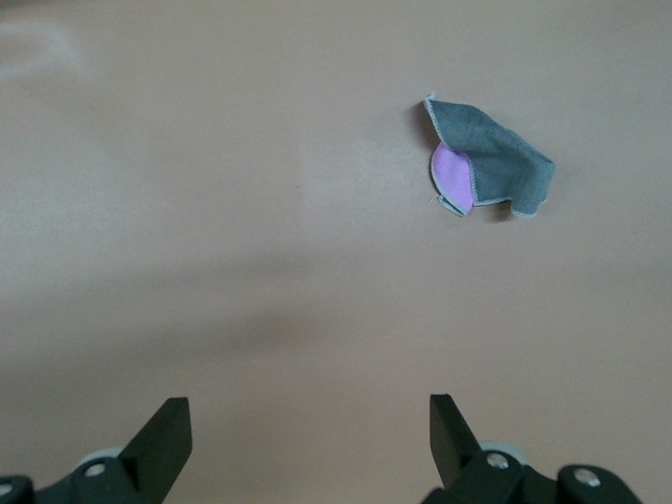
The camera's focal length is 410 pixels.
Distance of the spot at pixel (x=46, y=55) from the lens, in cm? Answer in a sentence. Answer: That's 54.6 cm.
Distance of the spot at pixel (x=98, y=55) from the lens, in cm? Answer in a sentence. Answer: That's 54.6 cm.
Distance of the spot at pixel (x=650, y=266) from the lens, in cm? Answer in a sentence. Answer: That's 56.8 cm.
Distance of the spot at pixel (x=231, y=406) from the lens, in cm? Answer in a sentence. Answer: That's 59.3 cm.
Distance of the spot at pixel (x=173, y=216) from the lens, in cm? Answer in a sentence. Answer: That's 56.8 cm.
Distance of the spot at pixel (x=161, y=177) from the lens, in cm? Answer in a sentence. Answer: That's 56.3 cm.
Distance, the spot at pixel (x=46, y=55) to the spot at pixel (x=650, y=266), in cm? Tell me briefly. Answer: Roughly 88.4 cm in a straight line.
